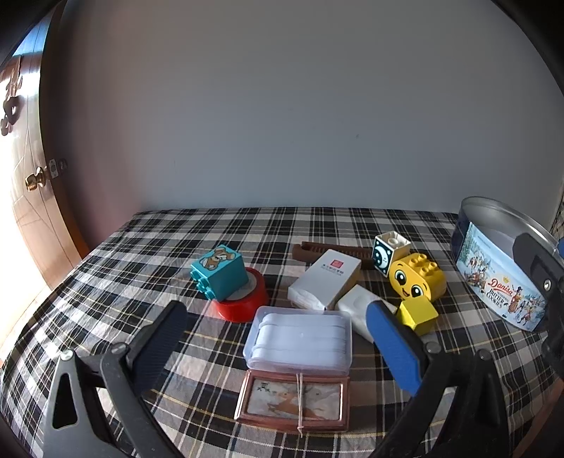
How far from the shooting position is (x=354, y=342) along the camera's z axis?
0.502 ft

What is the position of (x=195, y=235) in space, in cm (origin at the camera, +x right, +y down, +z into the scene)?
(-13.6, -0.9, 34.9)

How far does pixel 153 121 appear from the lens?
1.209 ft

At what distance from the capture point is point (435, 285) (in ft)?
0.493

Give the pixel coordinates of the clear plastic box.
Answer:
(299, 338)

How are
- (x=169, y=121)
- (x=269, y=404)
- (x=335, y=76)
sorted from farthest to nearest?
1. (x=169, y=121)
2. (x=335, y=76)
3. (x=269, y=404)

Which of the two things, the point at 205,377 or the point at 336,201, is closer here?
the point at 205,377

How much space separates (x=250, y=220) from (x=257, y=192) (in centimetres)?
6.7

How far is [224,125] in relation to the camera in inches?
13.94

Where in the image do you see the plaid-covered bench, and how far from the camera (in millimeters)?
[158,246], 326 millimeters

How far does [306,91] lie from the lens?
0.972 feet

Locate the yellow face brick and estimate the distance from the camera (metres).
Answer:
[416,278], 0.164 metres

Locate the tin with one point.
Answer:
(494, 282)

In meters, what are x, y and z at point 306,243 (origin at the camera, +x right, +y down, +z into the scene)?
(0.038, 0.003, 0.264)

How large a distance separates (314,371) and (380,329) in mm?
65

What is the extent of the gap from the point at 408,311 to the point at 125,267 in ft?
1.223

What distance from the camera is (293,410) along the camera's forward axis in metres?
0.103

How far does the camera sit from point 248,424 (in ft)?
0.337

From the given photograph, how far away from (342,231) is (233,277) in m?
0.191

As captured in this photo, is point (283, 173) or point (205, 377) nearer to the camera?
point (205, 377)

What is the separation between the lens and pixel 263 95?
313 mm
